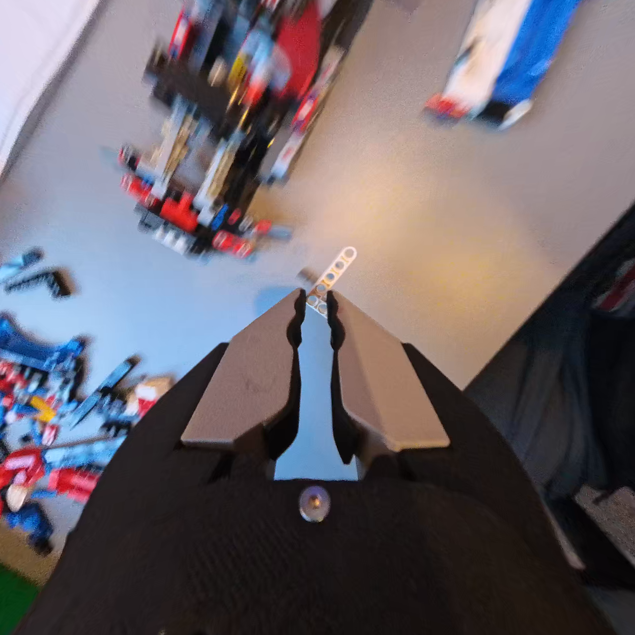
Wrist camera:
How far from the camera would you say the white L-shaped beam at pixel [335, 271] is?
roughly 152 mm
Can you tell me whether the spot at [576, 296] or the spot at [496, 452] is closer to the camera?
the spot at [496, 452]
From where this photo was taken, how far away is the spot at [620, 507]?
roughly 304 mm
